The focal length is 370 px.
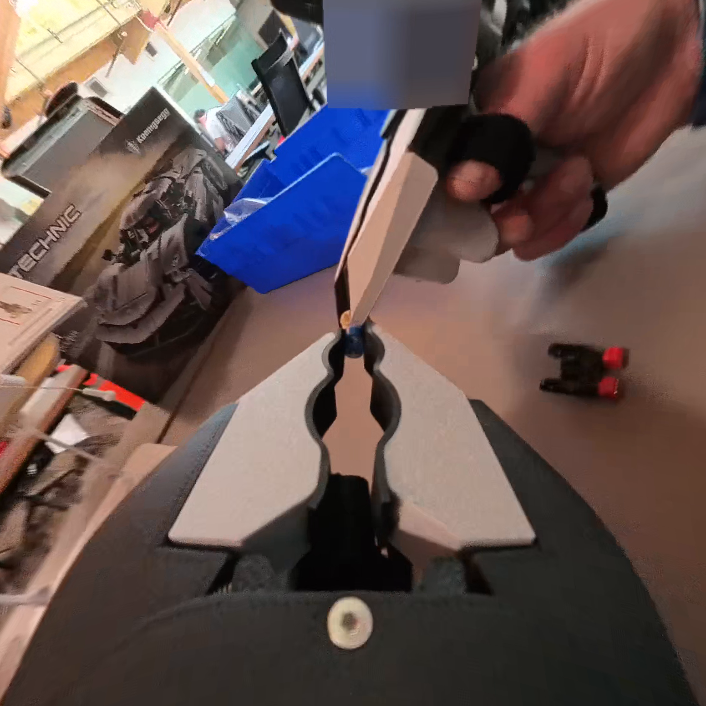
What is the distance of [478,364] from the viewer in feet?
0.73

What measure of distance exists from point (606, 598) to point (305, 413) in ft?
0.22

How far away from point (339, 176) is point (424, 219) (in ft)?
0.67

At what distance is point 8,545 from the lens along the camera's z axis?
3324 mm

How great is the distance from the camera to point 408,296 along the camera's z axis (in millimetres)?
311

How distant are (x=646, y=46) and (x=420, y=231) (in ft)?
0.39

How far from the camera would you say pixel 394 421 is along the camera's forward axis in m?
0.09

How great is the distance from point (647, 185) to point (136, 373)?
61.6 cm

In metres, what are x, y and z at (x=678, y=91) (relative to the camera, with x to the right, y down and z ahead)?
(0.144, -0.115, 0.167)

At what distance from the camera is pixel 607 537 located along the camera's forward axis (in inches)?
2.45

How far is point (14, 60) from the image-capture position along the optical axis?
15.967 feet

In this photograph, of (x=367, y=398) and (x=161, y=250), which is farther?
(x=161, y=250)

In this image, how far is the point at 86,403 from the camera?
4906 millimetres

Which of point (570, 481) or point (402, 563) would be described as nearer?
point (570, 481)

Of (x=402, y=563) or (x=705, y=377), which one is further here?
(x=402, y=563)

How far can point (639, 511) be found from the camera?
13.5 centimetres

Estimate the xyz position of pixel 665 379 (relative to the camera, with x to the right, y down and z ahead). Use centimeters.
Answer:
(13.3, 1.2, 15.5)

